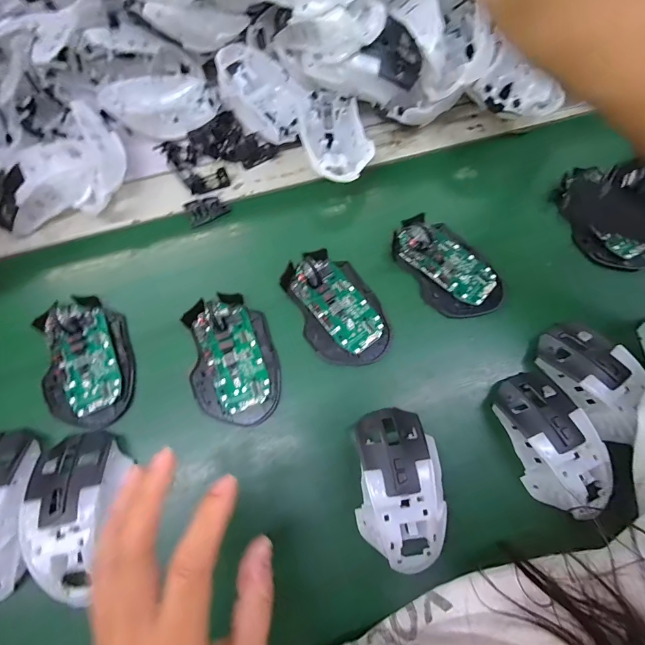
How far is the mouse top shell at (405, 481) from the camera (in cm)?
27.4
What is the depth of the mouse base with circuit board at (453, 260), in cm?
34.4
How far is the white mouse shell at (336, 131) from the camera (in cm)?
36.7
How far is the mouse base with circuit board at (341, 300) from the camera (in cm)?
32.0
